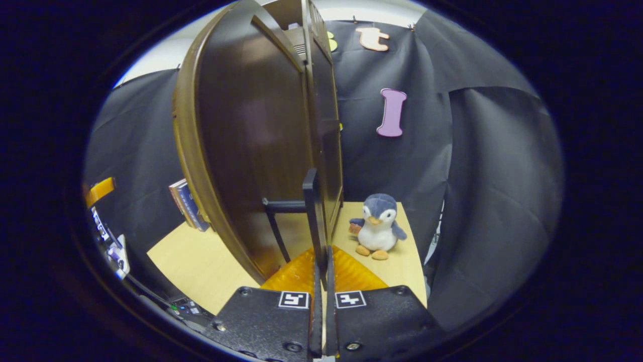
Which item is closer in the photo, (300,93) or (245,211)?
(245,211)

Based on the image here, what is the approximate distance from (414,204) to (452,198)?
0.864 feet

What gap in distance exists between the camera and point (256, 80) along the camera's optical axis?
0.11m

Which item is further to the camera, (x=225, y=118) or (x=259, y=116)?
(x=259, y=116)

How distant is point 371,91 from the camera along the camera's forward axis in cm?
66.3

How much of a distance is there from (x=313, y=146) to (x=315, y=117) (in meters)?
0.07

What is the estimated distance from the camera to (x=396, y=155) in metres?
0.79

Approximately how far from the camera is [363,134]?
0.77 meters

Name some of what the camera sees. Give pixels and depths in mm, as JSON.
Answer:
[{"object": "toy penguin", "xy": [377, 227], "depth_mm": 433}]

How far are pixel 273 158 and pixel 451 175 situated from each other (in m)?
0.93

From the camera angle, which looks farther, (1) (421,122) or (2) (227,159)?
(1) (421,122)

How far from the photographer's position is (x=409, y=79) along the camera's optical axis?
1.981ft

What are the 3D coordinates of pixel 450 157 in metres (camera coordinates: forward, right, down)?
(0.699, 0.743, -0.182)

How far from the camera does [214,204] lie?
8.1 cm

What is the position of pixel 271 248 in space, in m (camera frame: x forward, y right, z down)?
(0.141, -0.051, 0.070)

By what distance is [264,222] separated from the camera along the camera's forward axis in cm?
13.5

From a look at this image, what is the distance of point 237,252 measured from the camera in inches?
3.92

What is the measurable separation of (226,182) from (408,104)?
919mm
